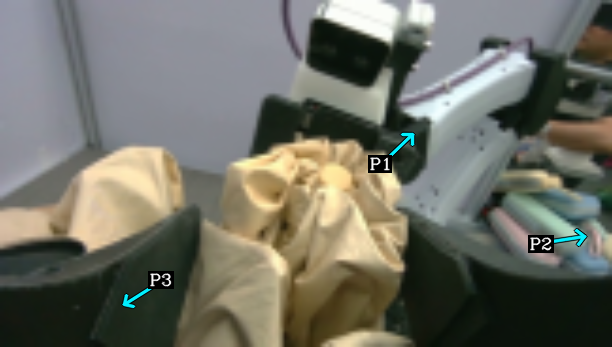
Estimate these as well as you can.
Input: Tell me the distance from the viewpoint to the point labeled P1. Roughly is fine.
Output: Around 12 inches.
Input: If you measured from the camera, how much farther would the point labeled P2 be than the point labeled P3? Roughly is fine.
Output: 22 inches, approximately.
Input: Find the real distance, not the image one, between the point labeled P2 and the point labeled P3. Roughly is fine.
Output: They're about 33 inches apart.
